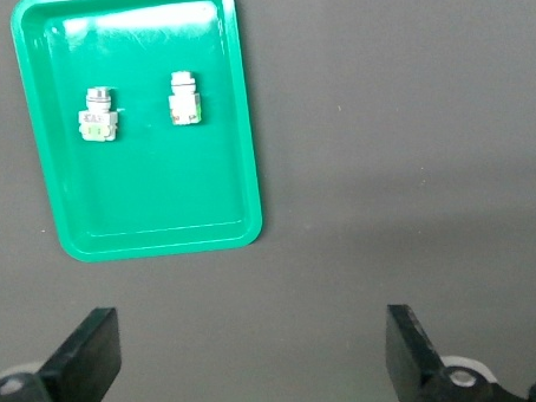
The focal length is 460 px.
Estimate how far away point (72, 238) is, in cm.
58.6
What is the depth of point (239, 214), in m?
0.600
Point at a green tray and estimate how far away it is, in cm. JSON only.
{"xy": [165, 188], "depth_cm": 59.5}
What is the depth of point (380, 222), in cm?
60.4
